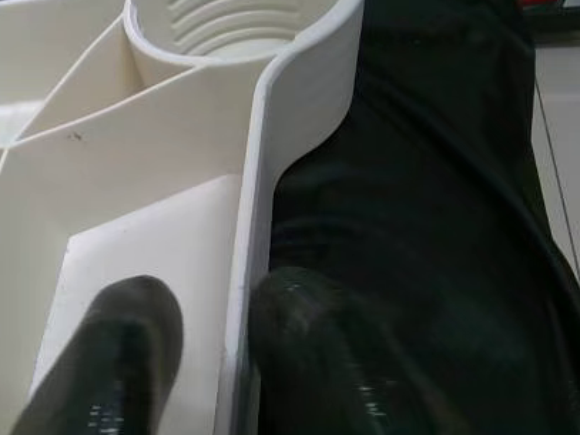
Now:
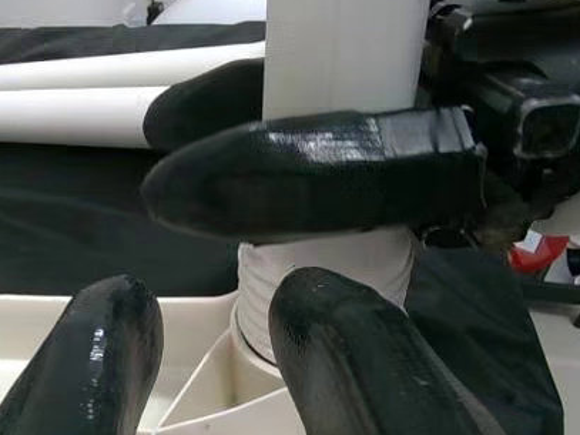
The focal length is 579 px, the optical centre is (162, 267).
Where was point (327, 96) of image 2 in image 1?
out of view
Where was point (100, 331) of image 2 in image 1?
on the gripper
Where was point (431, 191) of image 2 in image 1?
out of view
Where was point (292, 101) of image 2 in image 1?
out of view
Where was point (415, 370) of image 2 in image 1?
on the gripper
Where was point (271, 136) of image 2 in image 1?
out of view
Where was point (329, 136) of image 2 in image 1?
out of view
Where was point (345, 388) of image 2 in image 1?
on the gripper
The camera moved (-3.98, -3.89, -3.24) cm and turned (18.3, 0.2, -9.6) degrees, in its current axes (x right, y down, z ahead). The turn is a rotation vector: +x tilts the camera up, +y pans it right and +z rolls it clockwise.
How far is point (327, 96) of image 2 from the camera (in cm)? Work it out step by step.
Same point in image 1: out of view, so can't triangulate
Depth ≈ 12.5 cm
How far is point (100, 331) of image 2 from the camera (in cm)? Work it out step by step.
Same point in image 1: it moves with the camera, so can't triangulate
Depth ≈ 7.4 cm
